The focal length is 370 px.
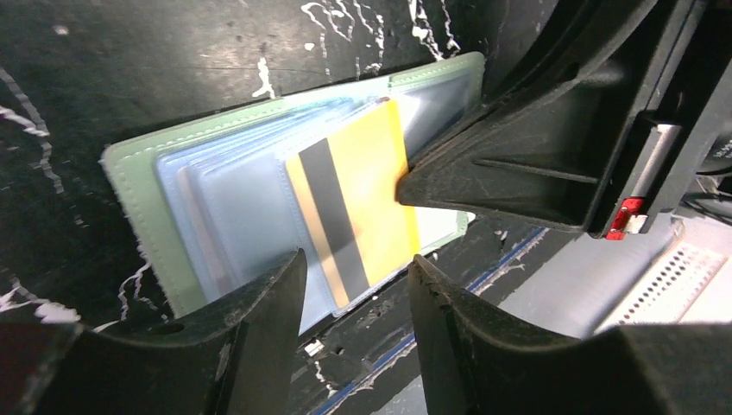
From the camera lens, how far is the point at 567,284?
1.438ft

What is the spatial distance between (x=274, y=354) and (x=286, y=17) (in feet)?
0.333

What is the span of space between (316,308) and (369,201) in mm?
54

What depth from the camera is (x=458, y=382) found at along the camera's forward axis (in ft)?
0.232

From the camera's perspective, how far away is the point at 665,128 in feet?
0.416

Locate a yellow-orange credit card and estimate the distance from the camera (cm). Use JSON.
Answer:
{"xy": [371, 194], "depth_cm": 16.1}

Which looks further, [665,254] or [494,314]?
[665,254]

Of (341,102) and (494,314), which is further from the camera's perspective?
(341,102)

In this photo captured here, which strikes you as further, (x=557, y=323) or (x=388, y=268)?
(x=557, y=323)

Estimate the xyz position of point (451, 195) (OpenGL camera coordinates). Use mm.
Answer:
(41, 7, -165)

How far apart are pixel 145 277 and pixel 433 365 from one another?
0.101m

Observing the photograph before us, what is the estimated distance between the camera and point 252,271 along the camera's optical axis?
0.454 ft

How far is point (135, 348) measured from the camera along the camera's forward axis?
0.043 metres

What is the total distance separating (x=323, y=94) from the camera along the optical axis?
0.136 m

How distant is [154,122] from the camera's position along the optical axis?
11.0 centimetres

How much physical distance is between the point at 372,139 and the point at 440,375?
9.2cm

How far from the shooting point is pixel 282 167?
0.424 ft

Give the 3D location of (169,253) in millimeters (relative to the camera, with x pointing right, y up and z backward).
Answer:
(-62, -14, -121)
